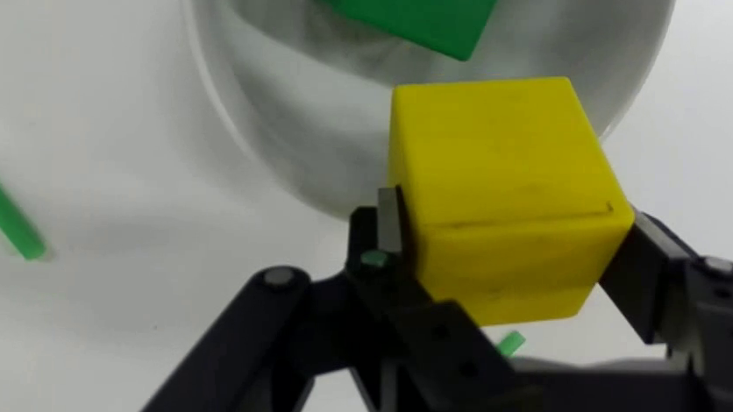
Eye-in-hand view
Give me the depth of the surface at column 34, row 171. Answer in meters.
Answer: 0.229 meters
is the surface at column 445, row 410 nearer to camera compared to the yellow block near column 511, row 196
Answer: yes
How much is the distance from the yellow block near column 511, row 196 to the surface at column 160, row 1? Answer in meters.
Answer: 0.151 meters
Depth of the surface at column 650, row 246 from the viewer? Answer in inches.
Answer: 5.3 inches
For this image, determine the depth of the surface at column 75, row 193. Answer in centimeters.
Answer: 23.7 centimeters
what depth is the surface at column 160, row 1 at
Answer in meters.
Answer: 0.217 meters
